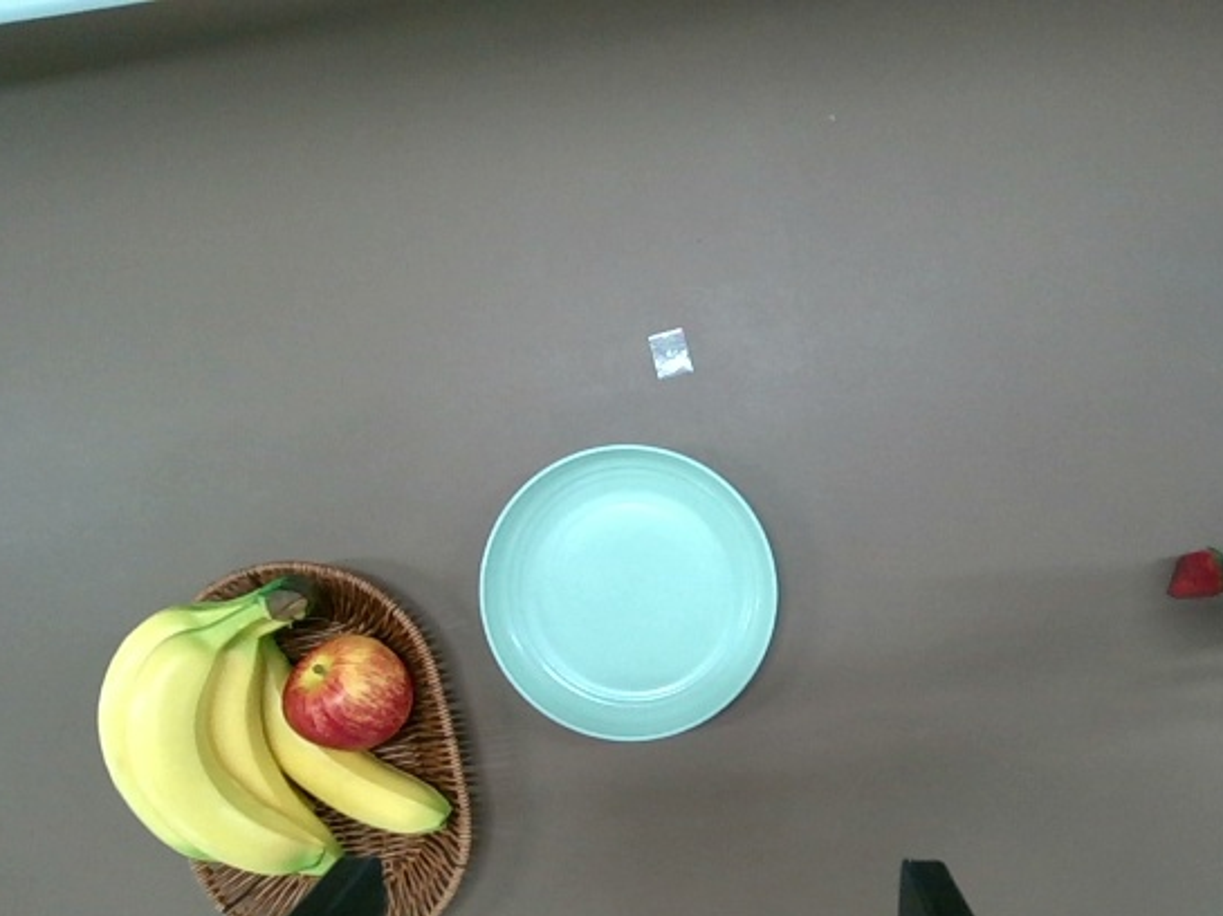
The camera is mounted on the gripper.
Q: Would a gripper nudging the red-yellow apple located at column 351, row 690 straight to the image's vertical midline push it right or left?
A: right
Q: To describe the red-yellow apple located at column 351, row 690 compared to the plate located at column 627, row 578 in real life, which word is inaccurate, bigger or smaller?
A: bigger
Q: A vertical partition drawn in the image halfway between the strawberry located at column 1199, row 573 and the red-yellow apple located at column 351, row 690 splits the picture in two. Which part holds the strawberry located at column 1199, row 573: right or left?
A: right
Q: Is this statement false or true: the red-yellow apple located at column 351, row 690 is smaller than the plate located at column 627, row 578 in real life?
A: true
Q: Relative to the strawberry located at column 1199, row 573, is steering to the right a move toward or away from it?
A: toward
